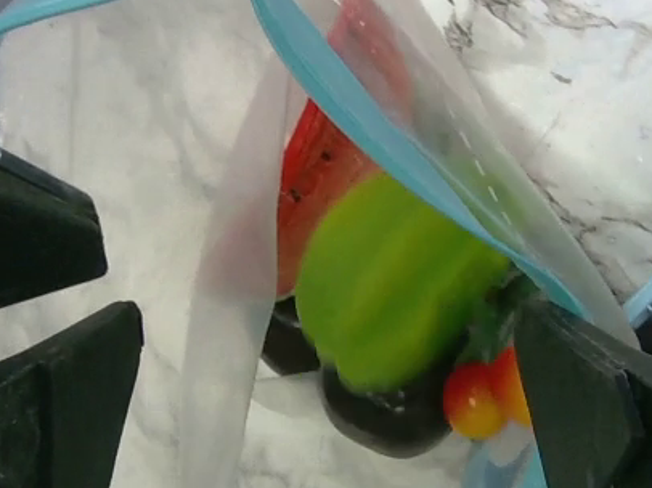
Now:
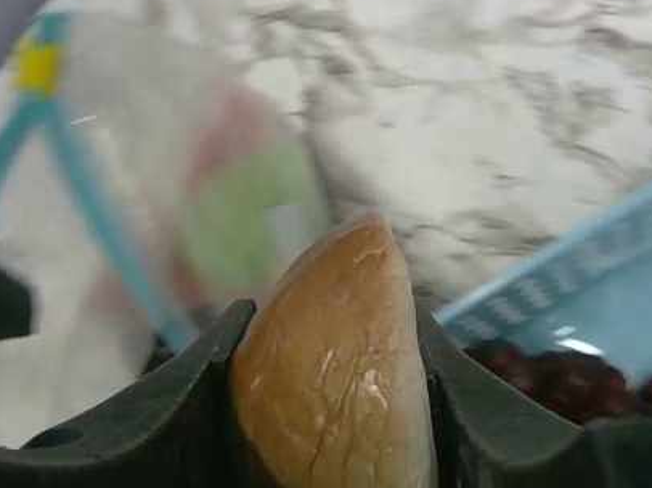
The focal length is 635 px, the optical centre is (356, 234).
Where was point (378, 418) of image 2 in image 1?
moved
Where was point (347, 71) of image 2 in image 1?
[510, 2]
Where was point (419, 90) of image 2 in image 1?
[614, 35]
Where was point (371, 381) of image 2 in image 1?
moved
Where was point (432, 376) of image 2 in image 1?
on the gripper
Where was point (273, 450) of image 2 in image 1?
moved
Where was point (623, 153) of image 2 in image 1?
out of view
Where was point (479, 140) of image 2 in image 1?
out of view
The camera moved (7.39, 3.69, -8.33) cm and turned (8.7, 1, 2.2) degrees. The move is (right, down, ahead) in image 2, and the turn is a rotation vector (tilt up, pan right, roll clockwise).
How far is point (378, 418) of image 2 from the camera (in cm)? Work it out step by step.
Same point in image 1: it moved, so can't triangulate
Estimated depth ≈ 8.7 cm
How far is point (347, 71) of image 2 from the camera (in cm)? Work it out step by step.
Same point in image 1: (510, 2)
Lens distortion: small
With the camera's turn undone = (510, 2) rotated by (-8.7, -1, -2.2) degrees = (485, 102)
Shift in x = 485 - 347 = 138 px
Pixels from centre = 485 - 356 = 129 px
Depth = (focal length × move right - pixels from centre × move ahead) / shift = (635 × 7.39 - 129 × (-8.33)) / 138 = (4692.65 - (-1074.57)) / 138 = 5767.22 / 138 = 41.8 cm
